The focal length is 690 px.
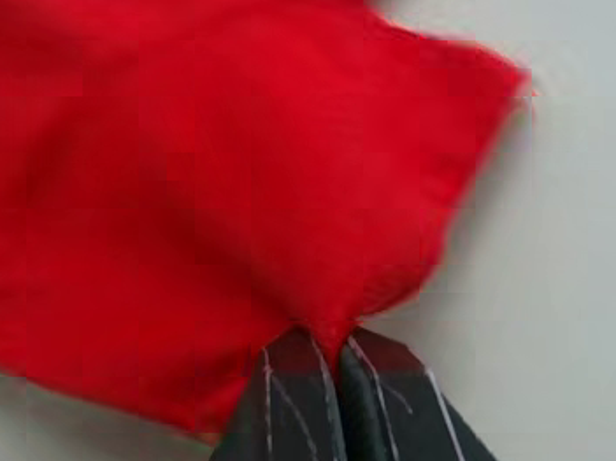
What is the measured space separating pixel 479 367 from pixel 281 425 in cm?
5.4

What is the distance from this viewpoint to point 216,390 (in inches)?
4.13

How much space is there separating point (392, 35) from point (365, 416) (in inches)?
3.89

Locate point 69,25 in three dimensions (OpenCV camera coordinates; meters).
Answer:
(-0.056, -0.048, 0.161)

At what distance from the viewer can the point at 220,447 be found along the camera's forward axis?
69mm

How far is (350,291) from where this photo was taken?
9.8 cm

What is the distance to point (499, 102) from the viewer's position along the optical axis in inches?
5.31

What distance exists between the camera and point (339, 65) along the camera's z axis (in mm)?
142

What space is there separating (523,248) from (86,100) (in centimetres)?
9.6

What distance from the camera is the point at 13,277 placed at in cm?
14.2

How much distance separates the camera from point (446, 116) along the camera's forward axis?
133mm

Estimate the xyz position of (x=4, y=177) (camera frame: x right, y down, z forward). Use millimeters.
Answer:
(-69, -12, 153)

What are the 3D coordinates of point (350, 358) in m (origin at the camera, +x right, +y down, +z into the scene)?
(0.005, 0.015, 0.079)

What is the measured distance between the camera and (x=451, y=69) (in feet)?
0.46

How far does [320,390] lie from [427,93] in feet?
0.26

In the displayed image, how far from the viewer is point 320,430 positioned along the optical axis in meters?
0.07
